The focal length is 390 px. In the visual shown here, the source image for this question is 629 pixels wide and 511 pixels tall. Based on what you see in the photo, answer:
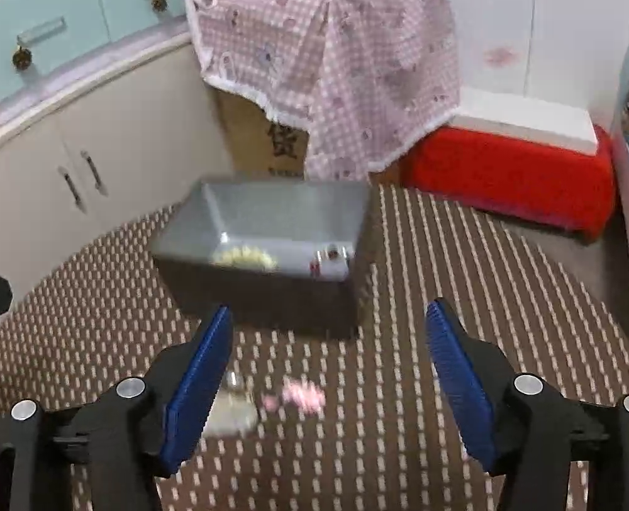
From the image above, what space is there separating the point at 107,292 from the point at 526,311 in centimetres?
35.3

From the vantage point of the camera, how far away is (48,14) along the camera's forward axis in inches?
24.46

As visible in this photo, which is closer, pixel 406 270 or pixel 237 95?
pixel 406 270

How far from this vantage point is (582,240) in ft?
3.93

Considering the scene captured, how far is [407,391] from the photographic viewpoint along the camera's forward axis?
228 mm

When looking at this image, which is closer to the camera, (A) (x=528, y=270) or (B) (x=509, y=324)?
(B) (x=509, y=324)

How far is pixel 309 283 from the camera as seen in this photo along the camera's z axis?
0.734 feet

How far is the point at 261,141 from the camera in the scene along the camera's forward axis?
1.11 meters

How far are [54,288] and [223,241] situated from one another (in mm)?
190

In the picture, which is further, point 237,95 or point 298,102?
point 237,95

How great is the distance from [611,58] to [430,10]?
0.71m

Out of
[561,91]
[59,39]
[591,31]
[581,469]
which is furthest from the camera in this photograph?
[561,91]

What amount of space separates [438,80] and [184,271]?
46.79 inches

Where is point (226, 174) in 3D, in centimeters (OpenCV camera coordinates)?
(-29.1, -26.1, 123.2)

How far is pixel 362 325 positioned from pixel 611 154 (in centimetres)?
136.8

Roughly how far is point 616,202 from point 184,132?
4.801 ft

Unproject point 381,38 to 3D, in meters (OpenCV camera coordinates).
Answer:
(0.169, -0.547, 0.864)

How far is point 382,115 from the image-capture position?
95.3 centimetres

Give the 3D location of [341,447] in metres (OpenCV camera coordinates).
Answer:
(0.015, 0.112, 0.207)

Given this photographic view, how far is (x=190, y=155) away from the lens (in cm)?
107.9

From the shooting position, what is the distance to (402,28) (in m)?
0.94

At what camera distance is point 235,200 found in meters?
0.32

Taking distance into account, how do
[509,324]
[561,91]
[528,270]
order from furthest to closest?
1. [561,91]
2. [528,270]
3. [509,324]
